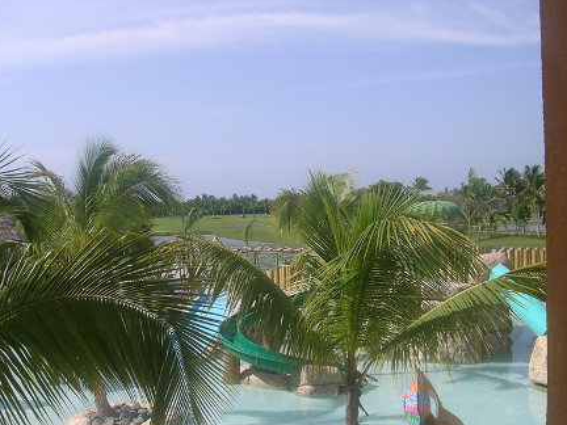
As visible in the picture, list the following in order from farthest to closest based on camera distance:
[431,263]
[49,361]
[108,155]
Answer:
[108,155]
[431,263]
[49,361]

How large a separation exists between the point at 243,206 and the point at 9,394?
14.9 meters

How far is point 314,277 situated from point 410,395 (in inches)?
134

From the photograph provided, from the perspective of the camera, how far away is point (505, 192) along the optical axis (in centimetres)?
5460

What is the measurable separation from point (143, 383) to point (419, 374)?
5709mm

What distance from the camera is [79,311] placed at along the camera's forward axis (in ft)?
11.5

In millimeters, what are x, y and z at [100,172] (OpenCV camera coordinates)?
(-3199, -699, 11154)

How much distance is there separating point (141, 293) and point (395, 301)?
3477mm

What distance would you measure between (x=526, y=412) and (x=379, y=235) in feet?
27.5

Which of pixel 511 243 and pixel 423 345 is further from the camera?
pixel 511 243

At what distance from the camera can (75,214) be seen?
1027 cm

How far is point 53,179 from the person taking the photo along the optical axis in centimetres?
985

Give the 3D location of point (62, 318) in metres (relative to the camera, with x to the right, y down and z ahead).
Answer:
(-1.21, 0.58, 3.48)

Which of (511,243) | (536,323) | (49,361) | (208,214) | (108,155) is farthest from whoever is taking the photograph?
(511,243)

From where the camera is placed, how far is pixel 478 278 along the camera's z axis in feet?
20.3

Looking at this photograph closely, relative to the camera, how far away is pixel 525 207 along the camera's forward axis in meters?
48.0

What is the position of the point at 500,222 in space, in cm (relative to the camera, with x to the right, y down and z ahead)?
(1550, 72, 4667)

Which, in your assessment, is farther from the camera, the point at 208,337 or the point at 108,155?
the point at 108,155

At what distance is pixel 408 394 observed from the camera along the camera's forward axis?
924 cm

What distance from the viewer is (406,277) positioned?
21.2 ft

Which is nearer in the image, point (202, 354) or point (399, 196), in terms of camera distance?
point (202, 354)

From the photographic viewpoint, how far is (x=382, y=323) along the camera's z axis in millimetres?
6593

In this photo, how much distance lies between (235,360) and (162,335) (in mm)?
11102
